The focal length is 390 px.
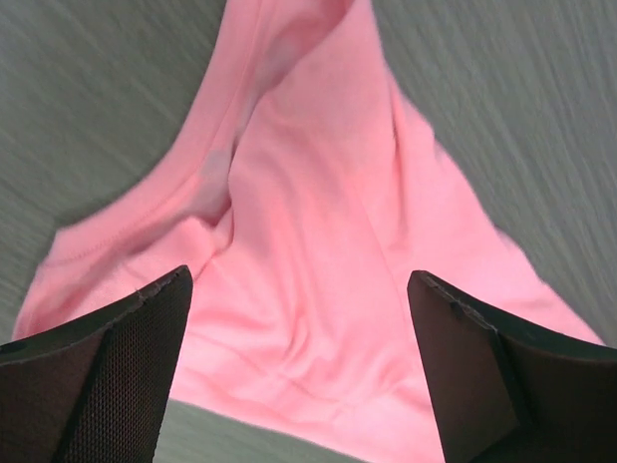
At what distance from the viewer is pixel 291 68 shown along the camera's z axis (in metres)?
0.195

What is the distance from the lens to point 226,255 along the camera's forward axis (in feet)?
0.719

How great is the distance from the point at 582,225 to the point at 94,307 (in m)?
0.352

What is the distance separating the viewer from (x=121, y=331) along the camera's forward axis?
0.092 m

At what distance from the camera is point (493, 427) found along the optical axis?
0.084 m

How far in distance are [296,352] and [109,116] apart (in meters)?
0.177

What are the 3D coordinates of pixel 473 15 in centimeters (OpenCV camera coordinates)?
(9.2, -12.0, 21.5)

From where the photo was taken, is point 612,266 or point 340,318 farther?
point 612,266

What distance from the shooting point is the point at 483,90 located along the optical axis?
23.5 centimetres

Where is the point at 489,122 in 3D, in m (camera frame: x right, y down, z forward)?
(0.115, -0.069, 0.245)

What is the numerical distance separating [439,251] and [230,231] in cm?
14.4

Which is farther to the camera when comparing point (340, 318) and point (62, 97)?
point (340, 318)

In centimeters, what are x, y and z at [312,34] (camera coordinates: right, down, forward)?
(0.2, -9.7, 19.2)

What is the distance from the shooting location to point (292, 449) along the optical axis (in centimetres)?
29.4

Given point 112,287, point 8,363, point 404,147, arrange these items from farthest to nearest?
point 404,147 > point 112,287 > point 8,363

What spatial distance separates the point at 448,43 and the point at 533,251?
0.582 ft

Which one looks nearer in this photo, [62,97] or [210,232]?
[62,97]

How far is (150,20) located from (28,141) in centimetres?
7.5

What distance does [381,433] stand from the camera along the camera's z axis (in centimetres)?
32.0

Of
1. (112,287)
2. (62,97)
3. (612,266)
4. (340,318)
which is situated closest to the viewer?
(62,97)

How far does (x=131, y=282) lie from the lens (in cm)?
20.7

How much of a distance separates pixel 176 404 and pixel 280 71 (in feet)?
0.679

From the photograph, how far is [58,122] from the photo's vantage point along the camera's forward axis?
0.171 metres
